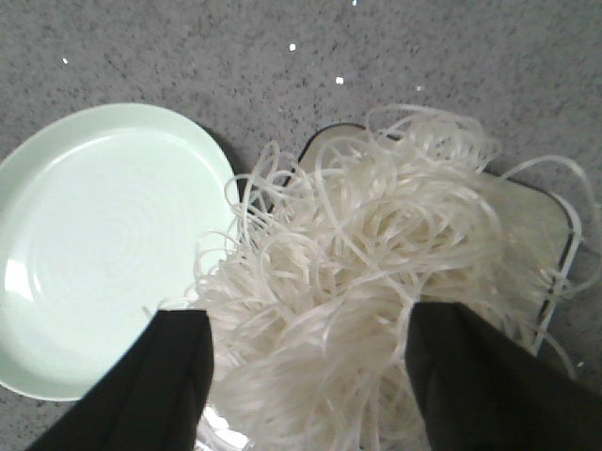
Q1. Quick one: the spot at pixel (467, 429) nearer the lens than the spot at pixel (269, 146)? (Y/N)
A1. Y

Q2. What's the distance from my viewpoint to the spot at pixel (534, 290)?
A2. ~20.9 cm

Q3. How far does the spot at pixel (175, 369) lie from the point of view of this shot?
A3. ~8.3 cm

